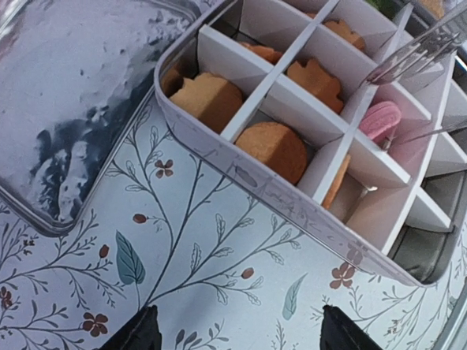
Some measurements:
Based on this wrist cam shot, is the pink cookie seen at (381,118) left of where the TCP is now?
A: No B: Yes

A

Tell me whether the jaws would still fall short of the pink cookie seen at (381,118) once pushed 200 mm along their axis.
A: No B: Yes

A

vertical offset, wrist-cam image, gripper line to the pink cookie seen at (381,118)
A: 64 mm up B: 64 mm down

A

